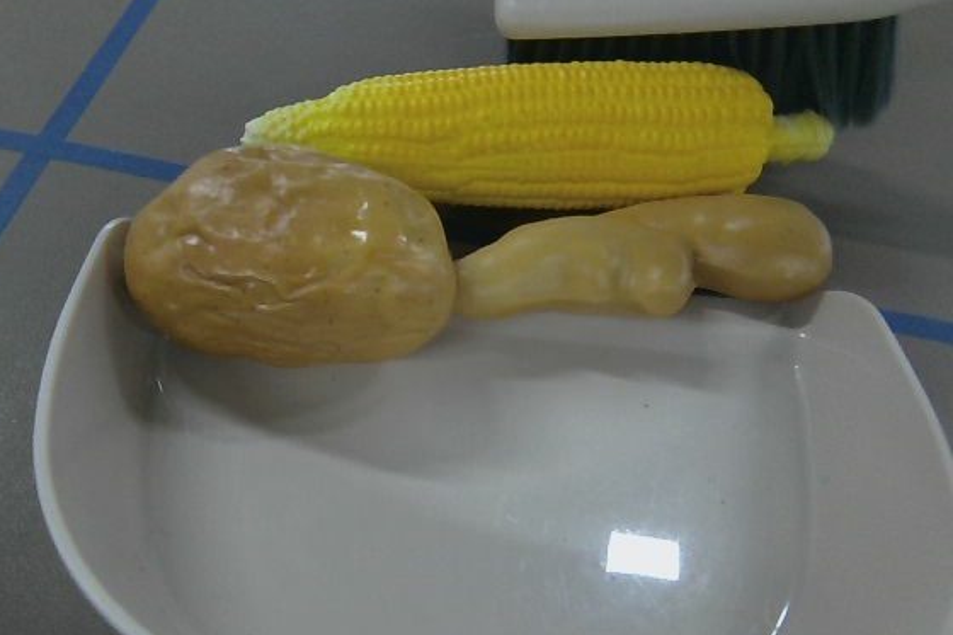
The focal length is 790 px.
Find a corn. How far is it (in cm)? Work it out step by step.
Pixel: (569, 133)
Edge pixels: (244, 135), (831, 135)
Size in pixels = 831 - 244 = 587 px
Actual size: about 20.4 cm
Distance = focal length * actual size / size in pixels = 790 * 20.4 / 587 = 27.5 cm
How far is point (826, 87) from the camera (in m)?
0.275
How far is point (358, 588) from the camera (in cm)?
20.9
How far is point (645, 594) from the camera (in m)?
0.215
